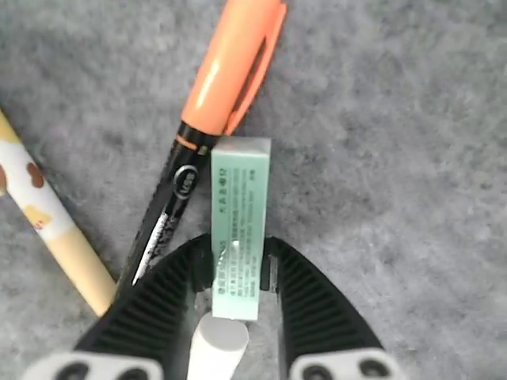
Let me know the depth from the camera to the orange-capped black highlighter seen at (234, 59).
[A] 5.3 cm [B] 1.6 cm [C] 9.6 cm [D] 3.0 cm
C
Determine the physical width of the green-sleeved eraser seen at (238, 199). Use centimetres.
1.7 cm
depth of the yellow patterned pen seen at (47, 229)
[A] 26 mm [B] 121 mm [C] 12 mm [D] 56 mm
B
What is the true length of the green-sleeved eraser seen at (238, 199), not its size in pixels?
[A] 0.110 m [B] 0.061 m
B
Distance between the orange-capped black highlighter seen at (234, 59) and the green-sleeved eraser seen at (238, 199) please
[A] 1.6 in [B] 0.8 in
A
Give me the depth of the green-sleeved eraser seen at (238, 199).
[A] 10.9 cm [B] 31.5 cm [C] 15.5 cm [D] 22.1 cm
A
